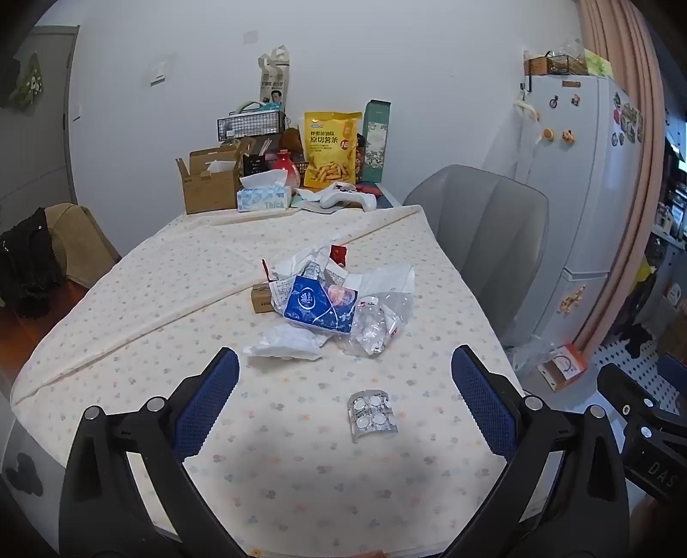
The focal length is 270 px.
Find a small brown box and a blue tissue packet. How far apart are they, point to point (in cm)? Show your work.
Small brown box: at (261, 295), depth: about 32.8 cm
Blue tissue packet: at (325, 307), depth: about 28.6 cm
Offset across the image: about 8.6 cm
Depth offset = 32.8 - 28.6 = 4.2 cm
Distance = sqrt(offset across the image^2 + depth offset^2) = sqrt(8.6^2 + 4.2^2) = 9.6 cm
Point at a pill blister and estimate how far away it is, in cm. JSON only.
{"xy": [370, 413], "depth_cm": 19.6}
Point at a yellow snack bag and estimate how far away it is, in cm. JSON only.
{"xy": [330, 134], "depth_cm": 83.8}
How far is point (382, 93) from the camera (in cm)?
93.7
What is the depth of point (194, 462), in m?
0.16
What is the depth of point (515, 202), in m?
0.59
